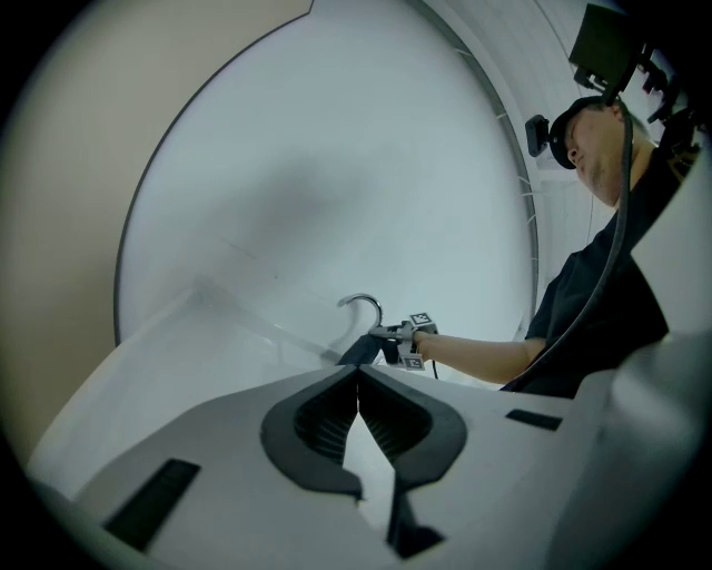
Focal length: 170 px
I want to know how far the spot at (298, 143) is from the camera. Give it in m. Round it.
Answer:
Somewhere near 0.37 meters.
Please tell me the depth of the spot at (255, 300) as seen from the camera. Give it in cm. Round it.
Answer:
Roughly 43 centimeters.
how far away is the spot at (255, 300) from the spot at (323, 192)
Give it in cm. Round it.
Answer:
Estimated: 36 centimeters.
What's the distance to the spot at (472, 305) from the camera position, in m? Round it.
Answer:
I'd estimate 0.92 meters.
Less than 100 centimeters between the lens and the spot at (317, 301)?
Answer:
yes
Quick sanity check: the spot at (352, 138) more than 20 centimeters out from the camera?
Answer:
yes
